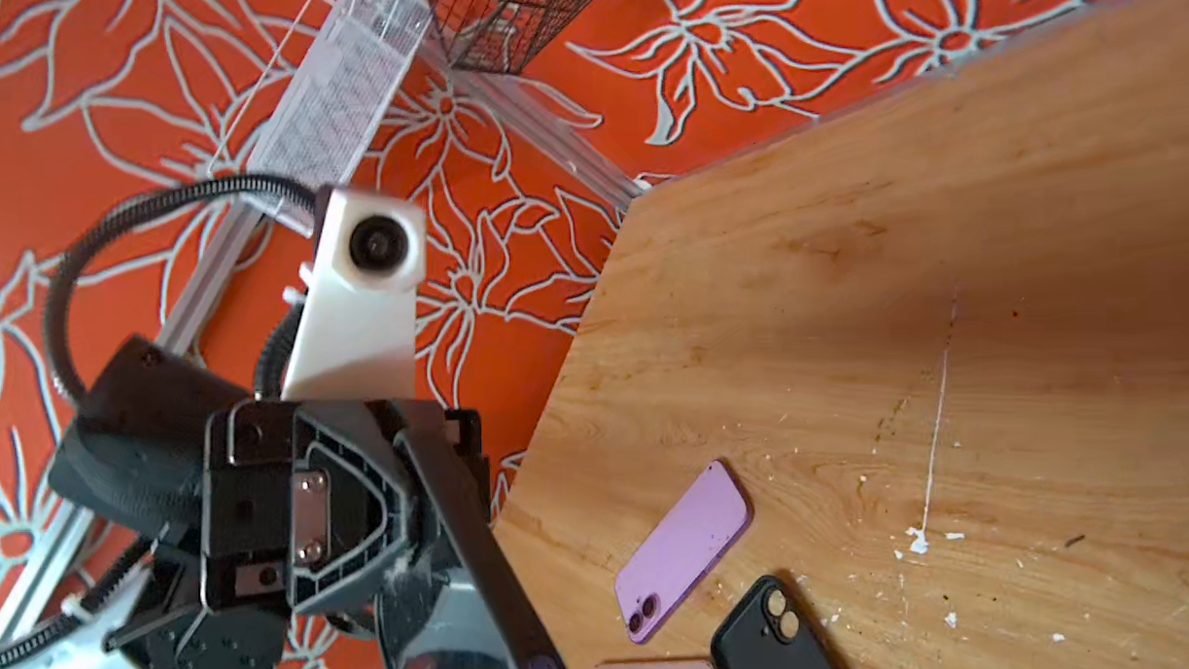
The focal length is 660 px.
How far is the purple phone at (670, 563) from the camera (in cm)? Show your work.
Real size ≈ 14.7 cm
Edges: (624, 619), (739, 482)
Size in pixels = √((739 − 624)² + (619 − 482)²) = 179 px
Distance = focal length × real size ÷ size in pixels = 660 × 14.7 ÷ 179 = 54.2 cm
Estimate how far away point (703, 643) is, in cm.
48.0
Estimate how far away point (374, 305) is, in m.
0.241
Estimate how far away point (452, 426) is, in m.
0.267
